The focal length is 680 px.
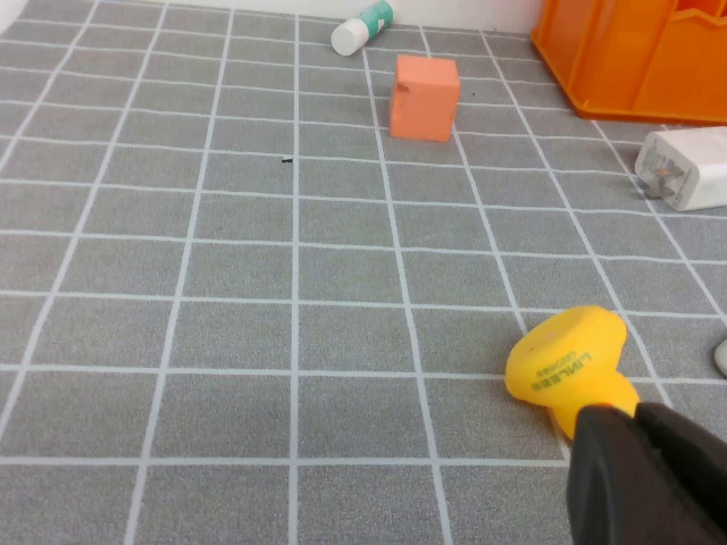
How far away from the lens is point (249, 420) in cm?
24.9

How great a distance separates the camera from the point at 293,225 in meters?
0.341

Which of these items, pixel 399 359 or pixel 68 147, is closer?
pixel 399 359

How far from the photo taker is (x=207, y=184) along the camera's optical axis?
36.0 cm

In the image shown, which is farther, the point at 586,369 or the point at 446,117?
the point at 446,117

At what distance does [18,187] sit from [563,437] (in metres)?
0.279

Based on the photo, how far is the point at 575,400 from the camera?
24.4 centimetres

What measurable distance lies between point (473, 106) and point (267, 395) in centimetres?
28.1

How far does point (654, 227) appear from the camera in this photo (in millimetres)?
370

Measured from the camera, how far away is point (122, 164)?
0.366 m

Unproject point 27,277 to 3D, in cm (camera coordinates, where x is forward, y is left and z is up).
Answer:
(29.4, 14.1, 0.2)

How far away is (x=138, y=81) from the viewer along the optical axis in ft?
1.443

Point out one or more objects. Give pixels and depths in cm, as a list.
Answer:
- yellow duck (568, 366): 23.8 cm

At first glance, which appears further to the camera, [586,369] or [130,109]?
[130,109]

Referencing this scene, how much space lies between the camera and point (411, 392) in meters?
0.266

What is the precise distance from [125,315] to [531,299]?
0.178 m

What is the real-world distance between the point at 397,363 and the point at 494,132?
21.5 centimetres

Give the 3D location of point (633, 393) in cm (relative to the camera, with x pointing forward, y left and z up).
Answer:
(24.8, -9.8, -4.0)
